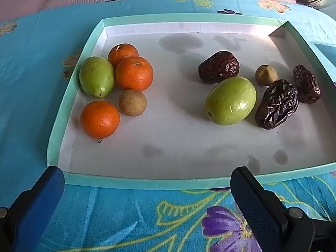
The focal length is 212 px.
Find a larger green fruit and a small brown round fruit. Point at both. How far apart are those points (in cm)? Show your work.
Larger green fruit: at (230, 100), depth ≈ 16.7 cm
Small brown round fruit: at (132, 102), depth ≈ 19.5 cm
Offset across the image ≈ 8.3 cm
Depth offset = 19.5 − 16.7 = 2.8 cm
Straight-line distance = √(offset across the image² + depth offset²) = √(8.3² + 2.8²) = 8.8 cm
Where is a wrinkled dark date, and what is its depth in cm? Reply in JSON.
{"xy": [276, 104], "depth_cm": 17.0}
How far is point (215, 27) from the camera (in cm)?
28.6
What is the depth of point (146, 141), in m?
0.19
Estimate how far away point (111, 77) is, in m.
0.21
